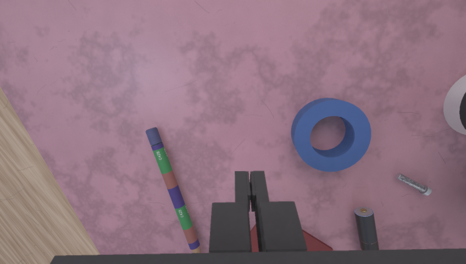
Query: Can you confirm the jaws are lined up with the roll of tape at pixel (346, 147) to within 1.6 inches? True or false?
Result: False
Query: What's the depth of the bolt in this frame? [inches] Roughly is fine.
Result: 8 inches
Query: remaining TCP advance to the roll of tape? [inches] Roughly is fine.
Result: 2 inches
